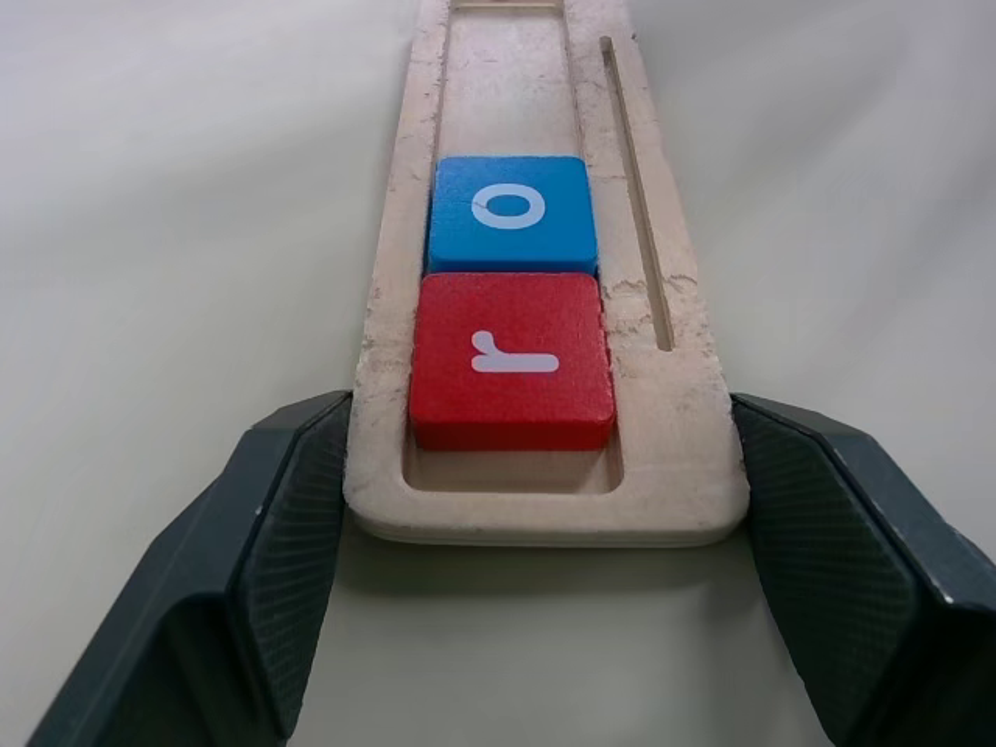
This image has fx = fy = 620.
the depth move for the wooden tray at (509, 78) to reach the red block at (509, 366), relative to the camera, is closer
Relative to the wooden tray at (509, 78), the blue block at (514, 213) is, in the camera's directions, 0.0 inches to the right, 2.0 inches down and 1.8 inches back.
For the blue block at (514, 213) versus the red block at (509, 366) in the camera frame, the vertical direction is up.
